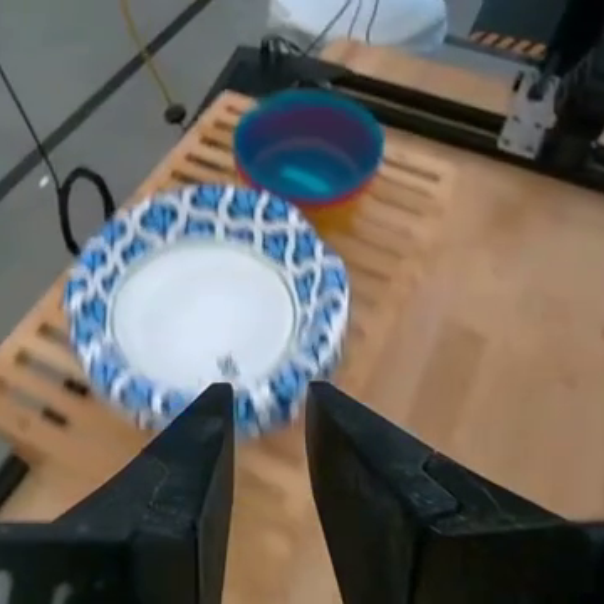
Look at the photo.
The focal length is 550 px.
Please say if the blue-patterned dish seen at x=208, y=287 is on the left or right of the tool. left
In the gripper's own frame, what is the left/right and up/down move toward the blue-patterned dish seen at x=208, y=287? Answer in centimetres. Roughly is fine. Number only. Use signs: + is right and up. [-3, -6]
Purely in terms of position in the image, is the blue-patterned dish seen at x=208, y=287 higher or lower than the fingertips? higher
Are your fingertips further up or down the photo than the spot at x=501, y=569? up
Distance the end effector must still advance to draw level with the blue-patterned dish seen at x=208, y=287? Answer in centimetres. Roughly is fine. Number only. 27
